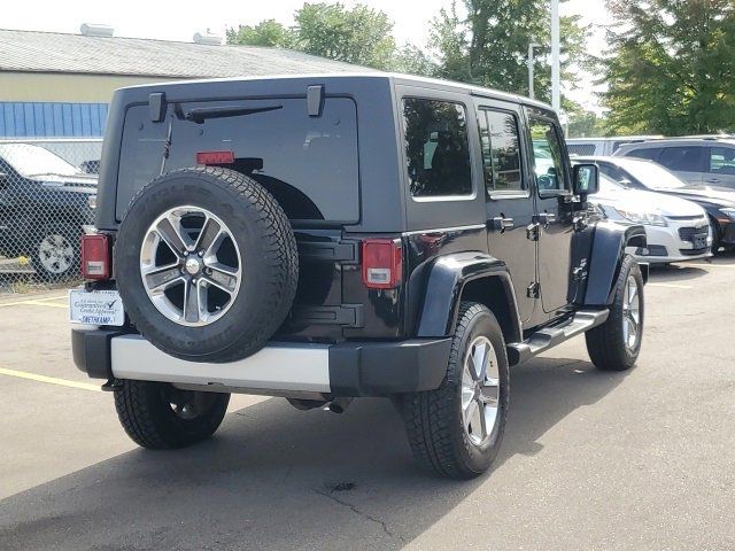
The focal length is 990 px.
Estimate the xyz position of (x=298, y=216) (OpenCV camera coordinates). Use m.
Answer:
(-0.32, -0.28, 4.62)

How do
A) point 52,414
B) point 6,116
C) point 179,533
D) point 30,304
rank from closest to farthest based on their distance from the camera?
point 179,533, point 52,414, point 30,304, point 6,116

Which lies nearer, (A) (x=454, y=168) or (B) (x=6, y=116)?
(A) (x=454, y=168)

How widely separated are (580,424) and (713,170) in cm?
1141

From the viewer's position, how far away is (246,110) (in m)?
4.75

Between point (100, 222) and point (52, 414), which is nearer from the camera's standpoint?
point (100, 222)

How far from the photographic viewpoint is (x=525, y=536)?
13.6ft

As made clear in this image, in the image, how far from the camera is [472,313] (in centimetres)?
480

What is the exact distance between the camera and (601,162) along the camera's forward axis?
1412 cm

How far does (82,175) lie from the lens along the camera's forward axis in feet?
43.8

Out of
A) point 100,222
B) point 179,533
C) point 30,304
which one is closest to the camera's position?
point 179,533

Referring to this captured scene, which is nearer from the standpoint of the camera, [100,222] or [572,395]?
[100,222]

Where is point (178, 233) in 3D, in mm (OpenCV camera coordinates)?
(-848, -188, 4434)

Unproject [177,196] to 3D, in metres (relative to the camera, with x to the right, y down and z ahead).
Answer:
(-0.84, -0.35, 4.37)

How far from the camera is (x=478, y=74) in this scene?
47094 mm

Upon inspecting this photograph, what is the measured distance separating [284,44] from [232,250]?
77.7m

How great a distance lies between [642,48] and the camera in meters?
26.0

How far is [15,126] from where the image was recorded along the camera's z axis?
26.4 m

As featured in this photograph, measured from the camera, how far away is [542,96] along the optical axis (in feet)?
160

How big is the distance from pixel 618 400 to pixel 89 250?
11.5ft

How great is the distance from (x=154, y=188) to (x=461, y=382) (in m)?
1.67

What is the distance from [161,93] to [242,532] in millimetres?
2177

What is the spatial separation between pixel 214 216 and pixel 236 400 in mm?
2715
